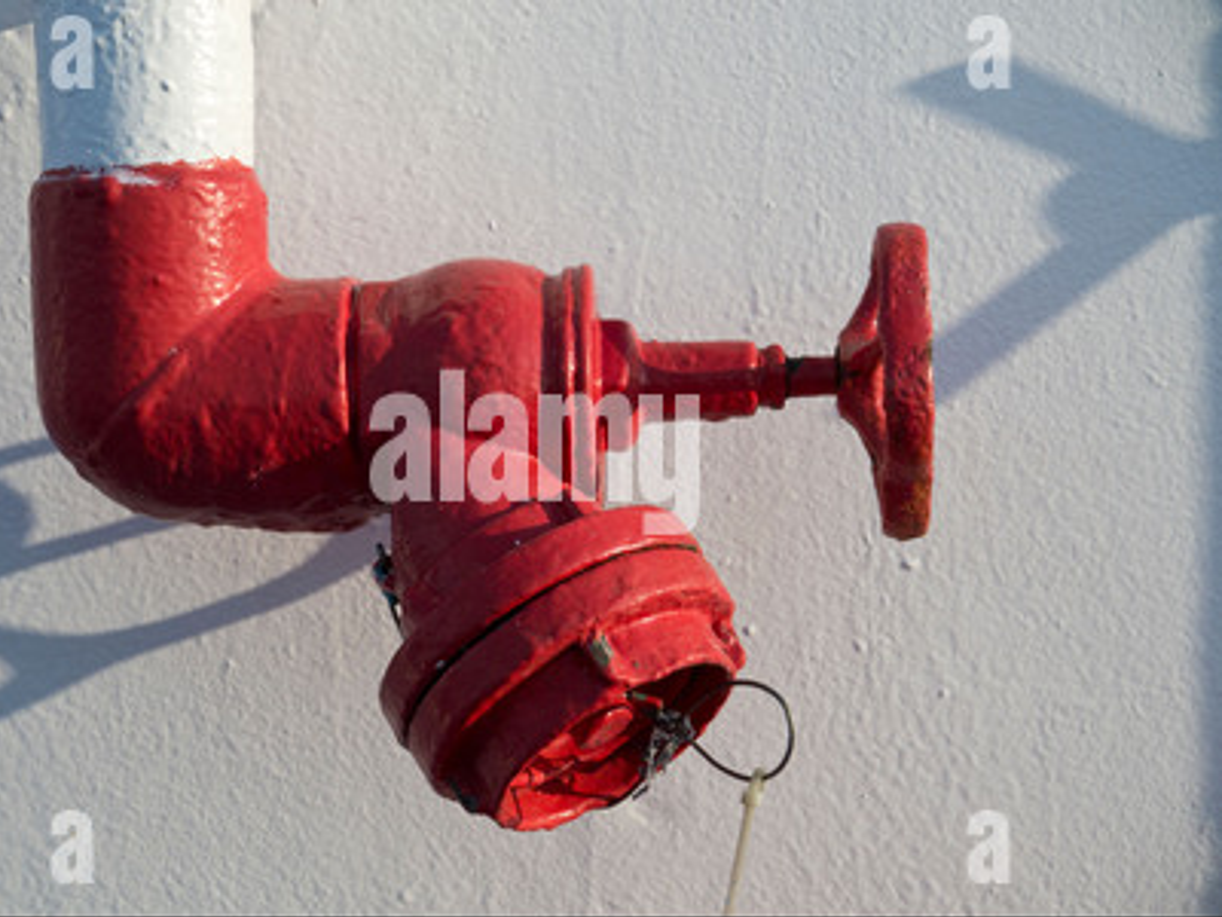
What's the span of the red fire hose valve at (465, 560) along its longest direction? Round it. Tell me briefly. close to 0.30 m
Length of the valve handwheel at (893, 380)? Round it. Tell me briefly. Best guess, 0.10 m.
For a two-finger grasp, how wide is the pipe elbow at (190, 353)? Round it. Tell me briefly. Approximately 0.11 m.
